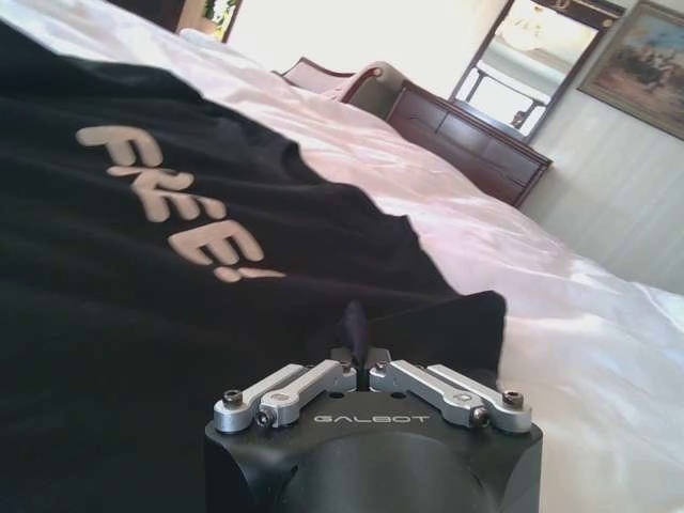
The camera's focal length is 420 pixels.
The camera is separated from the point at (99, 30) by 0.55 m.
The camera is separated from the point at (284, 39) by 3.82 m.
The camera is separated from the point at (626, 50) by 2.70 m.
